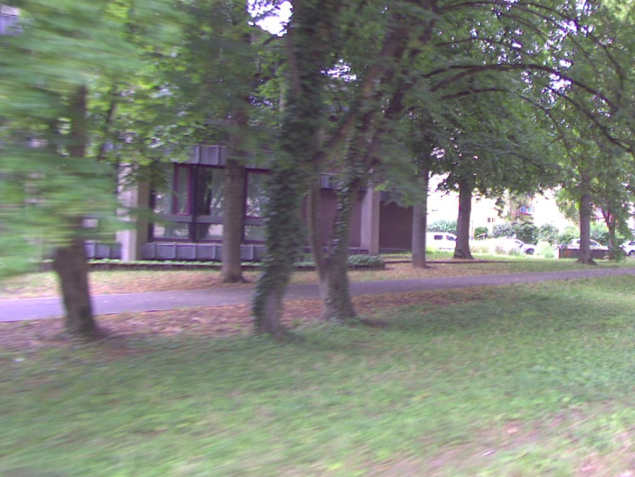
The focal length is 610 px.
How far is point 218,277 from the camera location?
16498mm

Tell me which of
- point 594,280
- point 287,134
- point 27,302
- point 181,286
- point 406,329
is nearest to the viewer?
point 287,134

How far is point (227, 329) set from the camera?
9.71 metres

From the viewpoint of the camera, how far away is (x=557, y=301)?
1272 cm

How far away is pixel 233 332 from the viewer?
937 centimetres

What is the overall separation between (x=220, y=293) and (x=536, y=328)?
21.8ft

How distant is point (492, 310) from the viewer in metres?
11.6

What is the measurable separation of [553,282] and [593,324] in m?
7.37

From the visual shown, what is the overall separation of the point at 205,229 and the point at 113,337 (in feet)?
39.8

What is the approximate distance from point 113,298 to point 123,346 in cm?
408

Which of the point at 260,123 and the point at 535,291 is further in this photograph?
the point at 535,291

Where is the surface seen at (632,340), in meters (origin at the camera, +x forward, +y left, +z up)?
(7.89, -4.33, -1.36)

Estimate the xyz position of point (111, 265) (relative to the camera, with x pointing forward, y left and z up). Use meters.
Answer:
(18.03, 5.68, -0.72)

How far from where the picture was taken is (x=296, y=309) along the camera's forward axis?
11.6 metres

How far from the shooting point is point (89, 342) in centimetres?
856

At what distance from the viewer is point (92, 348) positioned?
833cm

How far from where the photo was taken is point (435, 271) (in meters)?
20.3

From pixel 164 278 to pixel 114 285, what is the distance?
1.47m

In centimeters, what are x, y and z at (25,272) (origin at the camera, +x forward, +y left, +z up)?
(282, 124, -14)

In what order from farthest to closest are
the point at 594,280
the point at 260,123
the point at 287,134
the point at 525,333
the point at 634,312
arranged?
the point at 594,280 → the point at 634,312 → the point at 525,333 → the point at 287,134 → the point at 260,123

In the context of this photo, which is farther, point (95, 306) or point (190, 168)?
point (190, 168)

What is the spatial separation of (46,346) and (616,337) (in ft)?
24.8

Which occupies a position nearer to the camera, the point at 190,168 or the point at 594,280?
the point at 594,280
